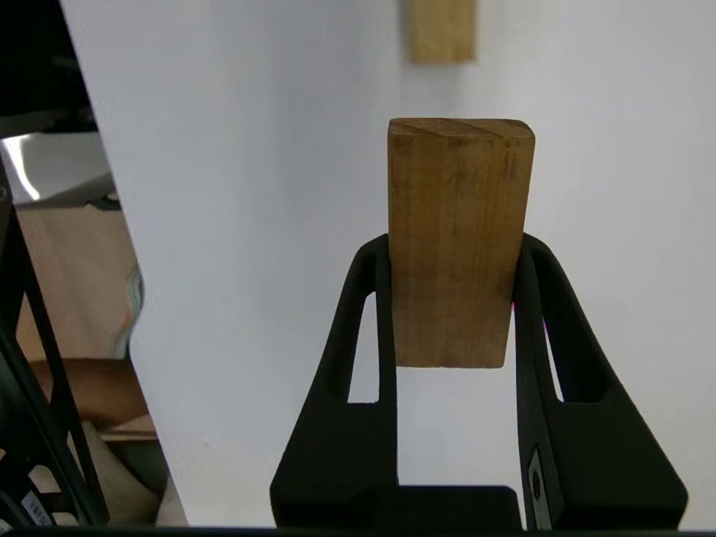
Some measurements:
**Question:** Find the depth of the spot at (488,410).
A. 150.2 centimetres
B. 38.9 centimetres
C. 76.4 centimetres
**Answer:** B

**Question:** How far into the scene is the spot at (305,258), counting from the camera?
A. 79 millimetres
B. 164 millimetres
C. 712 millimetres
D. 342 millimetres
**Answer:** D

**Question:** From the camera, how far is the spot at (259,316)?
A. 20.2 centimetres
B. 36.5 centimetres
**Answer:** B

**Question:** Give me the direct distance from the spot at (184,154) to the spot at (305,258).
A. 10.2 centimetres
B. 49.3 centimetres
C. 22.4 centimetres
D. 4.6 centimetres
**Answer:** A

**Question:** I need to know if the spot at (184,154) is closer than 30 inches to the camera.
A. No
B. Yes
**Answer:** B

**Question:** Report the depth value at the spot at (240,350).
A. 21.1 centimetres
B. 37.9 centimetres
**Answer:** B

